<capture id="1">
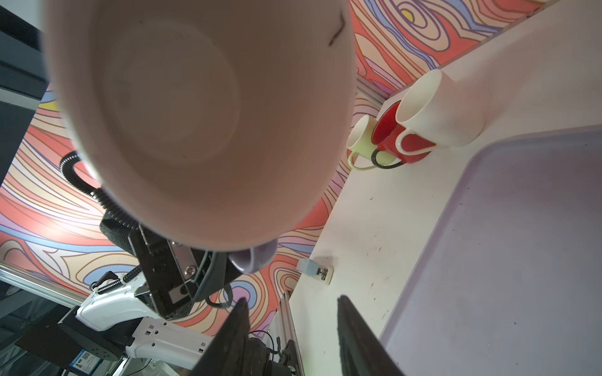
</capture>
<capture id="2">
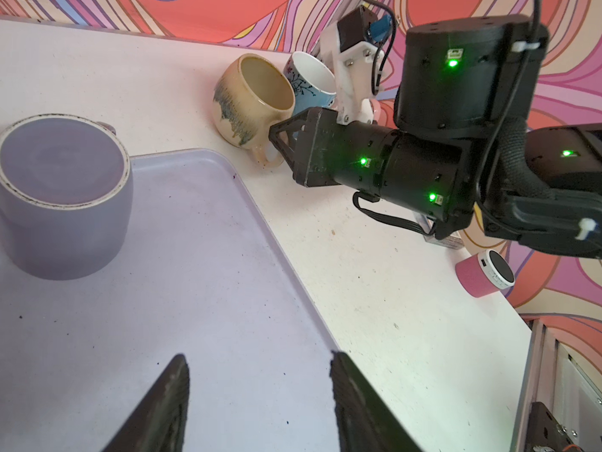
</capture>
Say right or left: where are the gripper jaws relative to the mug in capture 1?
left
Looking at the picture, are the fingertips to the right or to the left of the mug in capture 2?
right
